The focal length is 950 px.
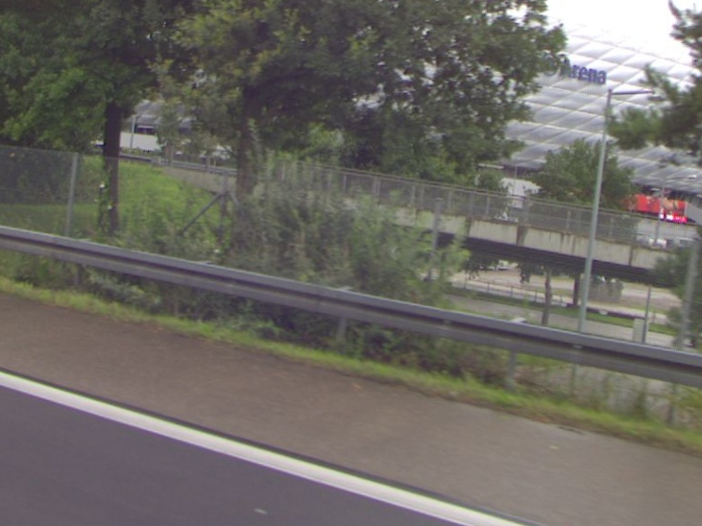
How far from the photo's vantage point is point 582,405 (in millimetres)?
10024

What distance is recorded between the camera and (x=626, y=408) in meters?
10.5

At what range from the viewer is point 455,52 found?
13901 mm

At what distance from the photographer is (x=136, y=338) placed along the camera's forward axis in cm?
1003

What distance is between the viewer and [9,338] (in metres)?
8.84

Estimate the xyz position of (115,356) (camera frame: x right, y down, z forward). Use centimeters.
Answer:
(-219, 84, 873)

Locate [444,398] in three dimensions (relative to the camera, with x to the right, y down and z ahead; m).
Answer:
(0.87, 1.23, 9.18)

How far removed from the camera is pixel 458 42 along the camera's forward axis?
13376mm

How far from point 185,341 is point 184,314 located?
1.40 meters

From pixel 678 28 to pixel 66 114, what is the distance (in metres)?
9.87

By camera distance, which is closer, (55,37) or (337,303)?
(337,303)

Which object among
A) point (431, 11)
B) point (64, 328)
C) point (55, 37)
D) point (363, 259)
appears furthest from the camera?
point (55, 37)

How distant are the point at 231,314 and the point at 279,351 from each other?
166cm

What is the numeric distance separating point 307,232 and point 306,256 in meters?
0.83

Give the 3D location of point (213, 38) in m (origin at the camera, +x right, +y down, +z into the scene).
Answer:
(-2.00, -3.13, 13.47)

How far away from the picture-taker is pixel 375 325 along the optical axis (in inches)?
435

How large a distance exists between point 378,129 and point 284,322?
4696 millimetres

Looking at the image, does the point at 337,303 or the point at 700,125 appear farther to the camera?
the point at 700,125

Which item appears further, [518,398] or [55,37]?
[55,37]

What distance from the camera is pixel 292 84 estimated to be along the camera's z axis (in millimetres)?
13851

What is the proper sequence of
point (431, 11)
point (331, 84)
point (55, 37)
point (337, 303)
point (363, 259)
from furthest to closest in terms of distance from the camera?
point (55, 37) → point (331, 84) → point (431, 11) → point (363, 259) → point (337, 303)

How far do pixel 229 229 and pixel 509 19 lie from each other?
493 cm

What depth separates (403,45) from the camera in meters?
13.2
